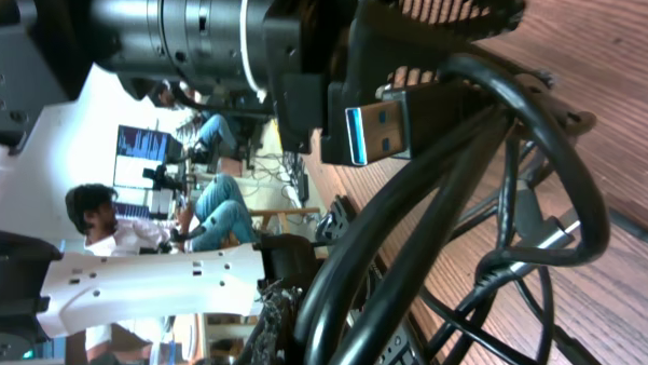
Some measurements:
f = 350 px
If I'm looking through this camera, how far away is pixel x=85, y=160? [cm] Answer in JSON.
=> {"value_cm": 316.9}
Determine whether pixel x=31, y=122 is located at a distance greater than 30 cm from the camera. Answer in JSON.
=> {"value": false}
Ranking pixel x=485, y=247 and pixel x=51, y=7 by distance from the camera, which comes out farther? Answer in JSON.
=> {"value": "pixel x=485, y=247"}
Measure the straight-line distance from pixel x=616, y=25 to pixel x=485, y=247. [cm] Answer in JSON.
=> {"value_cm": 20.2}
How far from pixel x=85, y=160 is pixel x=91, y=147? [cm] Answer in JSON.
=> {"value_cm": 13.0}
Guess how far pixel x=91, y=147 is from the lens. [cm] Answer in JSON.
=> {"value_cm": 318.4}
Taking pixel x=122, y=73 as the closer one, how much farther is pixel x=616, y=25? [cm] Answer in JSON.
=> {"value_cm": 8.9}
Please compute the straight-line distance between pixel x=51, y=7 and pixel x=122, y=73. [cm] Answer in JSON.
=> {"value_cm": 3.8}
